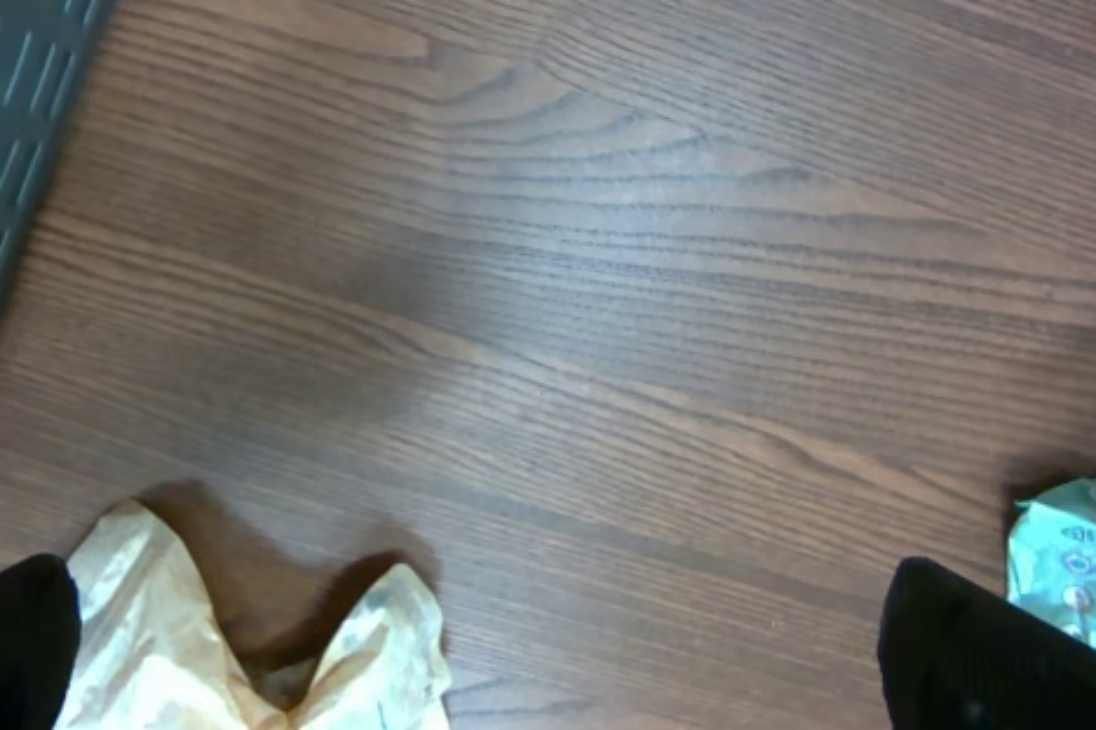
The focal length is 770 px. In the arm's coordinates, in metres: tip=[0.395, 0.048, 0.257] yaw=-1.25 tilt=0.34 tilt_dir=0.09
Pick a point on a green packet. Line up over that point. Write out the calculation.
Green packet: pixel (1087, 541)
Spot straight below the gripper: (425, 333)
Gap right in the image ≈ 0.330 m
Gap up in the image ≈ -0.103 m
Image right, in the arm's axes = (cos(yaw), sin(yaw)) = (cos(-1.25), sin(-1.25)) = (0.315, -0.949)
Image up, in the arm's axes = (-sin(yaw), cos(yaw)) = (0.949, 0.315)
Move = gap right × image right + gap up × image up = 0.330 × (0.315, -0.949) + (-0.103) × (0.949, 0.315) = (0.006, -0.346) m
New position = tip + move = (0.395, 0.048) + (0.006, -0.346) = (0.401, -0.298) m
Distance to move = √(0.006² + (-0.346)²) = 0.346 m
Lined up to begin with (within 0.02 m)? 0.346 ≥ 0.02, so no
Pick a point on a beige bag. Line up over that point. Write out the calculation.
Beige bag: pixel (165, 695)
Spot straight below the gripper: (425, 333)
Gap right in the image ≈ -0.108 m
Gap up in the image ≈ -0.142 m
Image right, in the arm's axes = (cos(yaw), sin(yaw)) = (cos(-1.25), sin(-1.25)) = (0.315, -0.949)
Image up, in the arm's axes = (-sin(yaw), cos(yaw)) = (0.949, 0.315)
Move = gap right × image right + gap up × image up = -0.108 × (0.315, -0.949) + (-0.142) × (0.949, 0.315) = (-0.169, 0.058) m
New position = tip + move = (0.395, 0.048) + (-0.169, 0.058) = (0.226, 0.106) m
Distance to move = √((-0.169)² + 0.058²) = 0.179 m
Lined up to begin with (within 0.02 m)? 0.179 ≥ 0.02, so no
